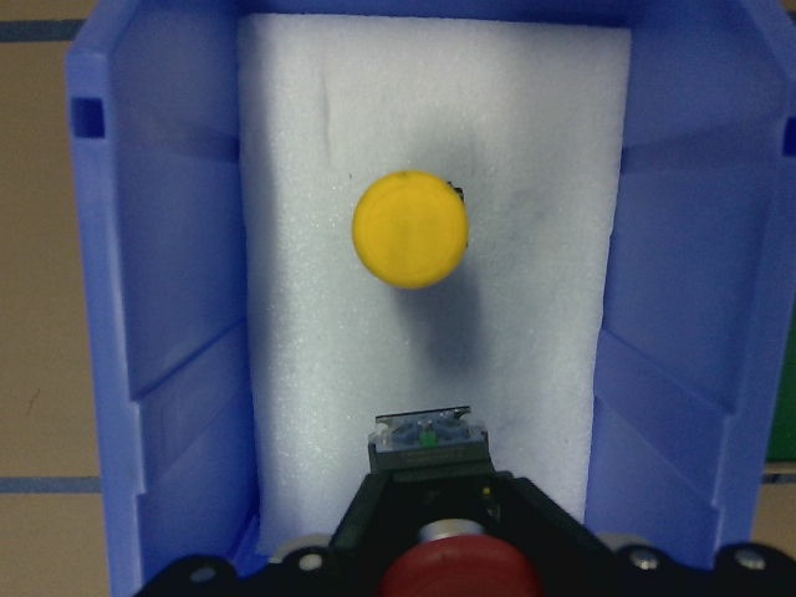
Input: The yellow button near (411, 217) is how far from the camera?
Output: Roughly 18.6 cm.
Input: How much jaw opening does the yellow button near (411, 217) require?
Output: 3.7 cm
